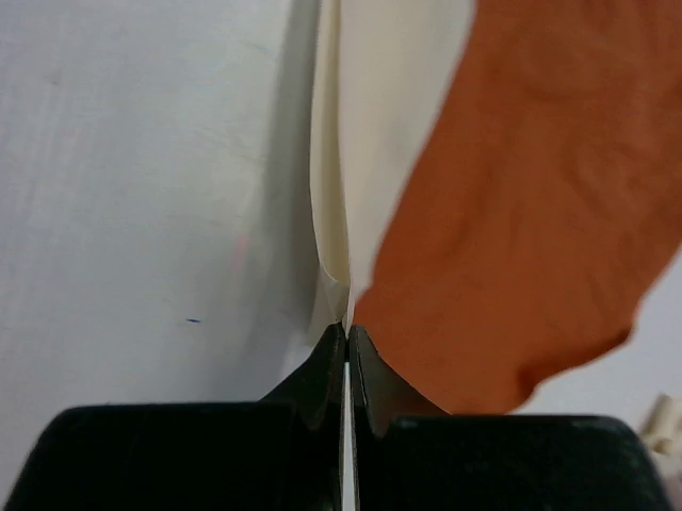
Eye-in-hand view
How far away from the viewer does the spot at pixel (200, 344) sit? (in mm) It's about 170 mm away.
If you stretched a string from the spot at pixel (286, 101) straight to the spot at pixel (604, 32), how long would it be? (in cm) Somewhere around 18.5 cm.
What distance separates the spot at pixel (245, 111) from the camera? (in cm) Close to 16.0 cm.
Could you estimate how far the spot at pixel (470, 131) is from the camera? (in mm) It's roughly 201 mm from the lens.
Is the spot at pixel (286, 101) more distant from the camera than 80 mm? Yep
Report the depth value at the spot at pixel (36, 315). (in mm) Estimated at 145 mm.
